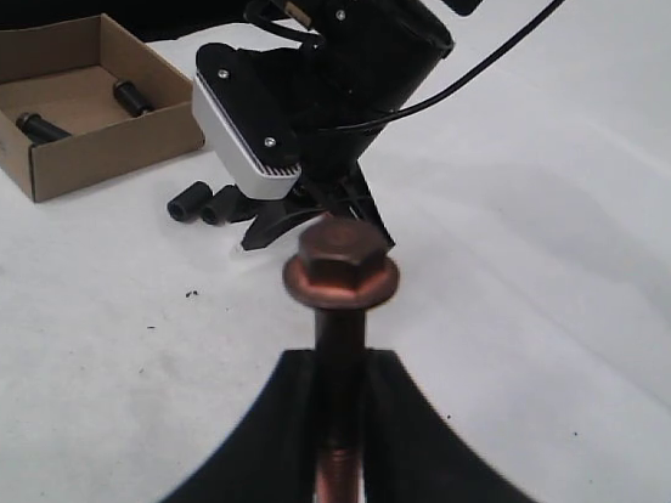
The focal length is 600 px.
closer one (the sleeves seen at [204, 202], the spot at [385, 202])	sleeves seen at [204, 202]
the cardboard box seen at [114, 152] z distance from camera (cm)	44.1
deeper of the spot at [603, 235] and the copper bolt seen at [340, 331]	spot at [603, 235]
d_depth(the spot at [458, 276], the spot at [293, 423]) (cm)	38.6
